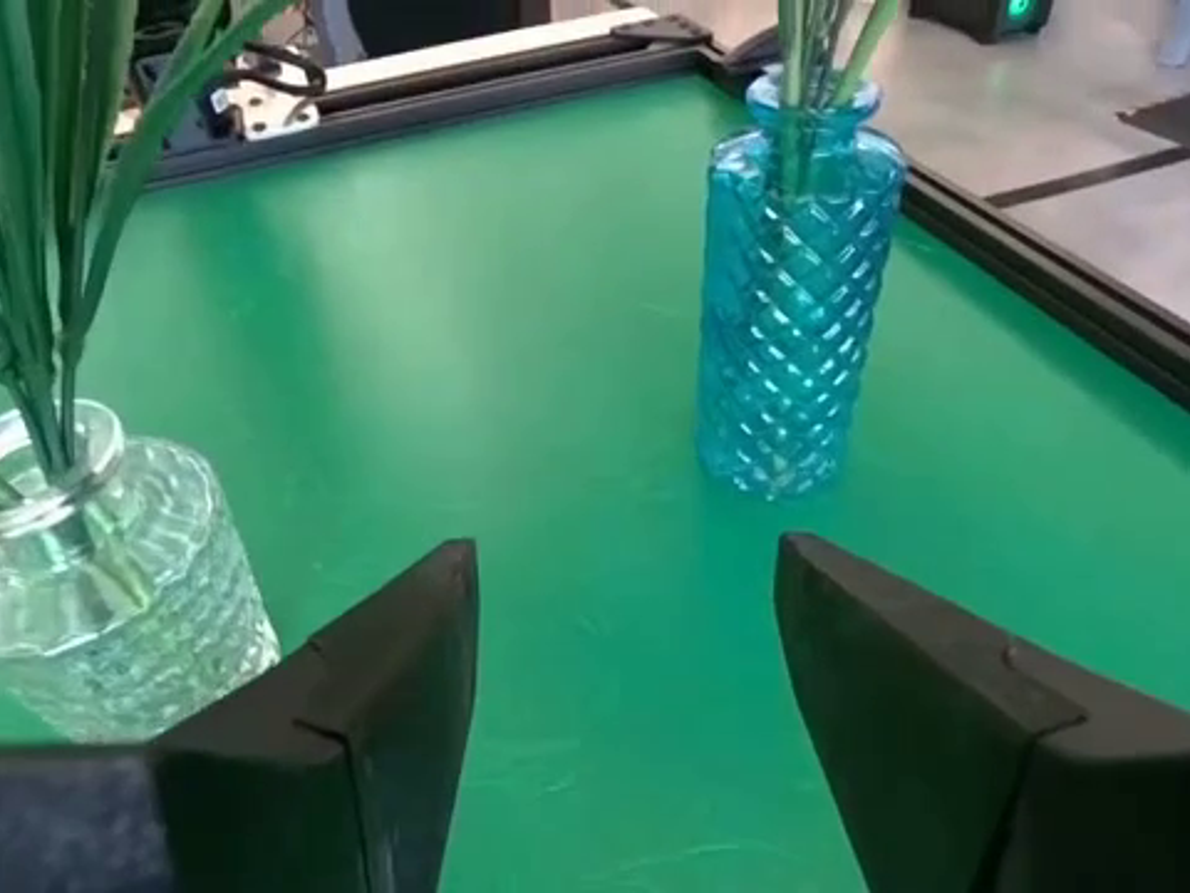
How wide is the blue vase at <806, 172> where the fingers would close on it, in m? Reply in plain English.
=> The blue vase at <806, 172> measures 0.052m across.
